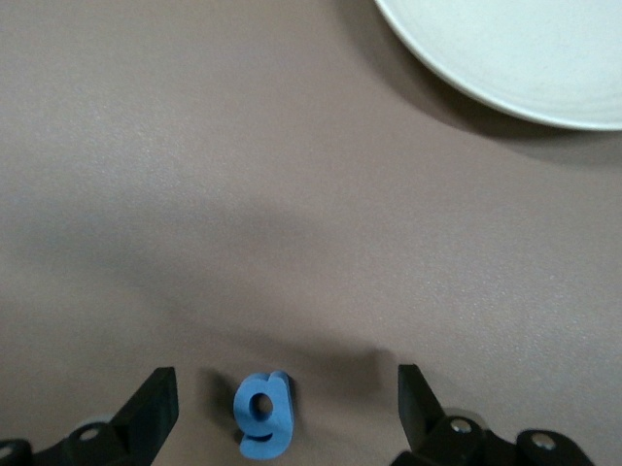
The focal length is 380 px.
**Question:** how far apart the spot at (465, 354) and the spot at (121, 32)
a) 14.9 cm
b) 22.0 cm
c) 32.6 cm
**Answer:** b)

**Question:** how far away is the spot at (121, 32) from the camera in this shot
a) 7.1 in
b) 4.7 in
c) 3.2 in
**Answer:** a)

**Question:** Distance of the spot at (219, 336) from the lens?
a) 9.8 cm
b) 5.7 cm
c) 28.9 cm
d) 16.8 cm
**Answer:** d)

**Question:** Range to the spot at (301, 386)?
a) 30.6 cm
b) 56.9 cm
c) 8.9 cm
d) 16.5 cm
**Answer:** d)

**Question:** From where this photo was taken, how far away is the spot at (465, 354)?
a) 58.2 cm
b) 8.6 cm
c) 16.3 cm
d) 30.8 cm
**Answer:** c)

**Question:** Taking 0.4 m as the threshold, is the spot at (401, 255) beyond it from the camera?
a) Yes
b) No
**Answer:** b)

